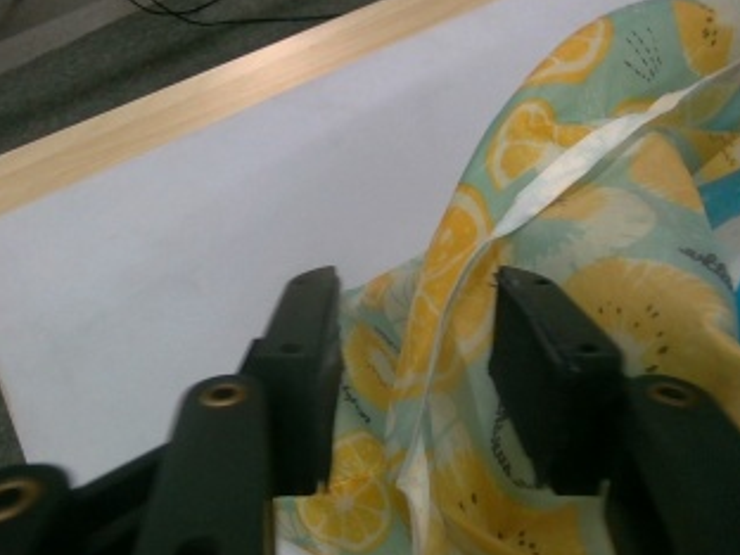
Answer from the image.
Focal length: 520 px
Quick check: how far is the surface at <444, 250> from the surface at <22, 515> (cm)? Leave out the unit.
8.8
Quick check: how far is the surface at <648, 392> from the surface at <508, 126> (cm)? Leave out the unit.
7.2
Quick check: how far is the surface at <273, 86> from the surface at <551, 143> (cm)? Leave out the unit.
36.3
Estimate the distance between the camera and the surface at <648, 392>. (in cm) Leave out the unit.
7.0
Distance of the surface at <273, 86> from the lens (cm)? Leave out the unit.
43.1
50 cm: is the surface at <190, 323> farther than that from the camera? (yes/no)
No
